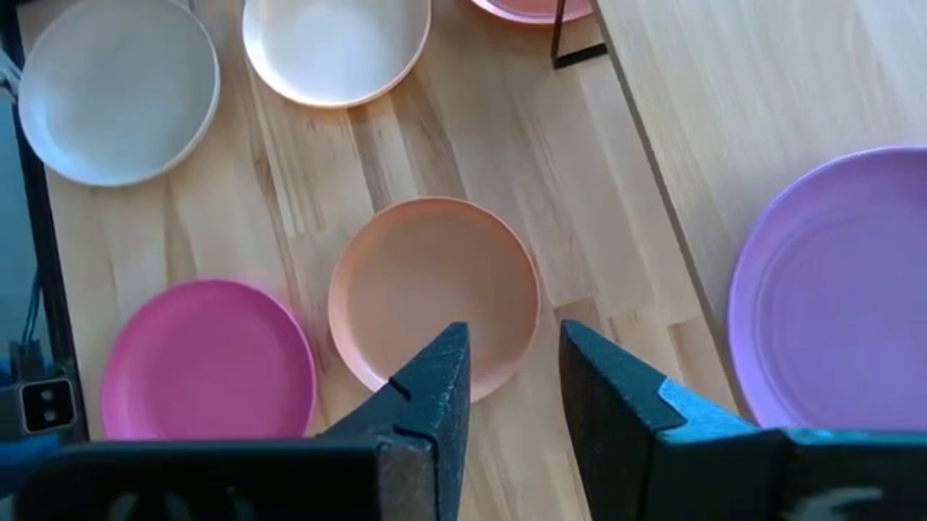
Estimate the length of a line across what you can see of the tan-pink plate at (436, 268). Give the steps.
Actual size: about 18.8 cm
Edges: (331, 286), (539, 307)
Apparent size = sqrt((539 - 331)^2 + (307 - 286)^2) = 209 px
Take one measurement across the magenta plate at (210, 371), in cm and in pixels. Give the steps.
Actual size: about 18.3 cm
Edges: (110, 359), (310, 359)
Apparent size = 310 - 110 = 200 px
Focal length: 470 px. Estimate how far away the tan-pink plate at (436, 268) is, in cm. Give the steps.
Depth = focal length * actual size / apparent size = 470 * 18.8 / 209 = 42.3 cm
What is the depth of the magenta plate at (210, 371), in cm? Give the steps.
Depth = focal length * actual size / apparent size = 470 * 18.3 / 200 = 43.0 cm
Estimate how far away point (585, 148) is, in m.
0.439
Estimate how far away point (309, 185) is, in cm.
45.3
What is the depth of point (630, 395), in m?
0.069
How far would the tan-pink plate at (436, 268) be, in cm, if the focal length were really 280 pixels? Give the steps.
Depth = focal length * actual size / apparent size = 280 * 18.8 / 209 = 25.2 cm
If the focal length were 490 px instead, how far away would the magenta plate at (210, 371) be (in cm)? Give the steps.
Depth = focal length * actual size / apparent size = 490 * 18.3 / 200 = 44.8 cm
